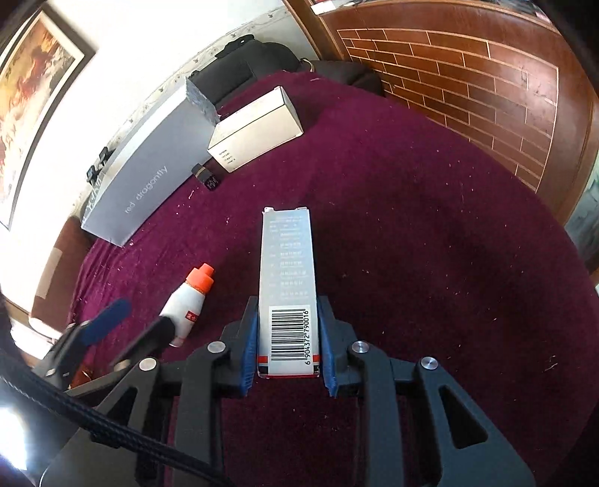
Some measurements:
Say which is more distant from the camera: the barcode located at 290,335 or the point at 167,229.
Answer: My answer is the point at 167,229.
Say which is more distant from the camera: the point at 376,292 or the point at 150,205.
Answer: My answer is the point at 150,205.
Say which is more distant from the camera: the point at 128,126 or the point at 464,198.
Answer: My answer is the point at 128,126.
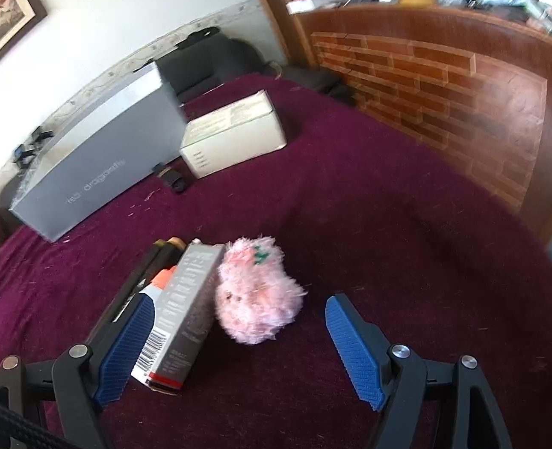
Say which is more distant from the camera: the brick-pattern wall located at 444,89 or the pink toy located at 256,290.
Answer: My answer is the brick-pattern wall.
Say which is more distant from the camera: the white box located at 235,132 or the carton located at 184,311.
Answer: My answer is the white box.
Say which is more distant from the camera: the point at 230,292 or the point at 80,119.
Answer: My answer is the point at 80,119.
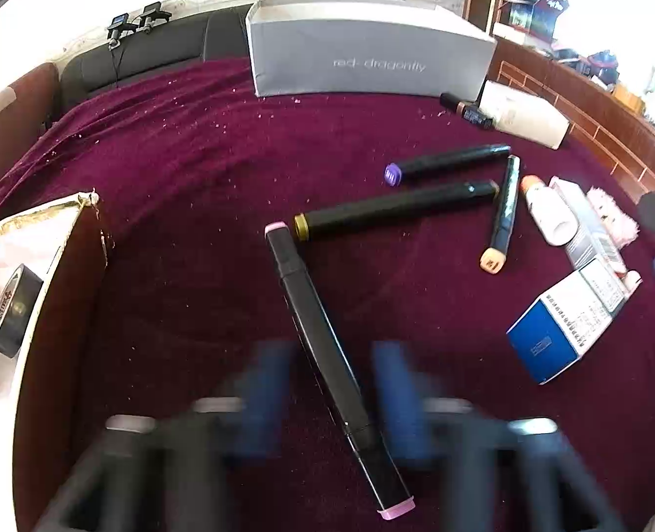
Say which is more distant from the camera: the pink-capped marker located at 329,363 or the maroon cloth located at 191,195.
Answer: My answer is the maroon cloth.
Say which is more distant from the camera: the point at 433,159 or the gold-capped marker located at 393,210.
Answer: My answer is the point at 433,159.
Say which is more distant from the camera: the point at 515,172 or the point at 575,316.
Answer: My answer is the point at 515,172.
